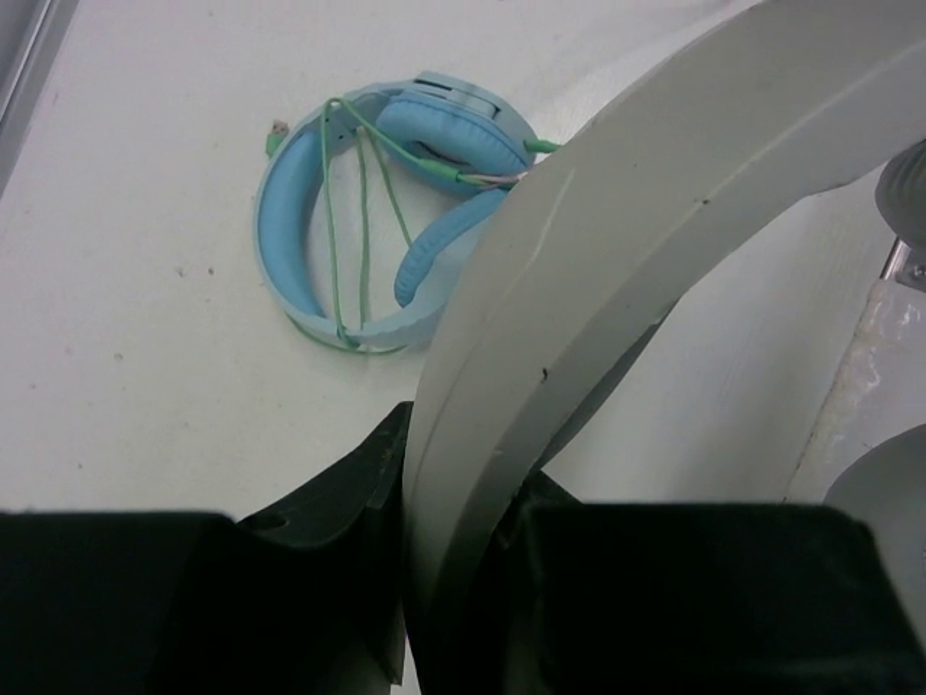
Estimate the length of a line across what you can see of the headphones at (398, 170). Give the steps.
Physical size ≈ 19.5 cm
Edges: (300, 328), (456, 79)
Size in the image = √((456 - 300)² + (328 - 79)²) = 294 px
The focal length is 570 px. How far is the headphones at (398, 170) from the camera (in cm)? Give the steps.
Depth = focal length × physical size / size in the image = 570 × 19.5 / 294 = 37.8 cm
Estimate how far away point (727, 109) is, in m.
0.068
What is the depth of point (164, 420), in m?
0.469
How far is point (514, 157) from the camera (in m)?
0.366
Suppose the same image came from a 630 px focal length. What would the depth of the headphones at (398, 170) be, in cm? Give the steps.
Depth = focal length × physical size / size in the image = 630 × 19.5 / 294 = 41.8 cm
